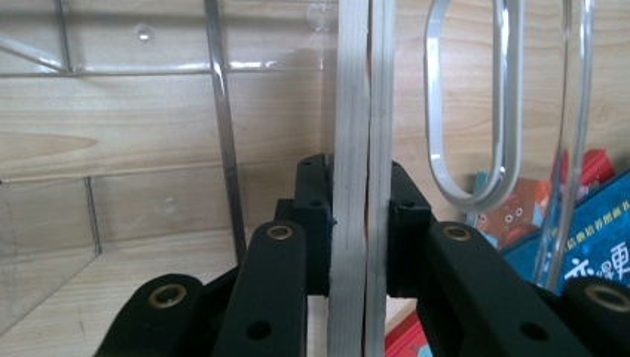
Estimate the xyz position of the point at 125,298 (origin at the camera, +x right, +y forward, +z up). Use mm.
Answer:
(-118, 199, -74)

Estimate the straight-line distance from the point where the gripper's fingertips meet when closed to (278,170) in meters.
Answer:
0.10

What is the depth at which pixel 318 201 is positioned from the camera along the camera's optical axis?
8.5 centimetres

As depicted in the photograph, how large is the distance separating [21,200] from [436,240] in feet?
0.72

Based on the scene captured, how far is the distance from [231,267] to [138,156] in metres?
0.09

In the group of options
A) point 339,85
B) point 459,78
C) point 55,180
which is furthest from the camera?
point 459,78

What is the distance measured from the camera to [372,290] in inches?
3.39

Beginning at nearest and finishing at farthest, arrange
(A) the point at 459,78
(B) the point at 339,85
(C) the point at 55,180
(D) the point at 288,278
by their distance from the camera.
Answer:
(D) the point at 288,278, (B) the point at 339,85, (C) the point at 55,180, (A) the point at 459,78

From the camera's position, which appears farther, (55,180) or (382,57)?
(55,180)

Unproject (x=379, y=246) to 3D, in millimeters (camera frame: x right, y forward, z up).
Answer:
(17, 86, -18)

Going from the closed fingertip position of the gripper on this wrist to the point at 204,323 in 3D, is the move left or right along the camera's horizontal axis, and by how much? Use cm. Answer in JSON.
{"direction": "left", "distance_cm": 3.1}

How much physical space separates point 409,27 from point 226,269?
0.20 metres

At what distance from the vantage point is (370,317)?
0.284 feet

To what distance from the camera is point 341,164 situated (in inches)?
3.36

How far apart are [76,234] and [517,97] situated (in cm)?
22.6

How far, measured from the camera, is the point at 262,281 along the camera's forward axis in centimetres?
6.1

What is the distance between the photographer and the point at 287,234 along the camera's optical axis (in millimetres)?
76

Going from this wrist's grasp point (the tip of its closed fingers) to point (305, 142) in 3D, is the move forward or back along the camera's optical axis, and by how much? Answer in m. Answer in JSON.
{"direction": "forward", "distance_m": 0.101}

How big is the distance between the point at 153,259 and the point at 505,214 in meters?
0.24

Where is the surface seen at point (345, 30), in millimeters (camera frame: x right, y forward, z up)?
(8, 85, 39)

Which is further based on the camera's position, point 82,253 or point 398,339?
point 398,339

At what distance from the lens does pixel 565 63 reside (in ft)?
0.83

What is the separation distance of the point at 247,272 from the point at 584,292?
0.06 meters

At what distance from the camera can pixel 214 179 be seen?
20.2 cm

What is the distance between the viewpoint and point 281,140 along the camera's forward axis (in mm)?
209

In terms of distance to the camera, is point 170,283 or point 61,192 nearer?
point 170,283

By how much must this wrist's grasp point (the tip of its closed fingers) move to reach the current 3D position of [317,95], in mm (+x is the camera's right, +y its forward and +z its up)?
(-8, 99, 56)
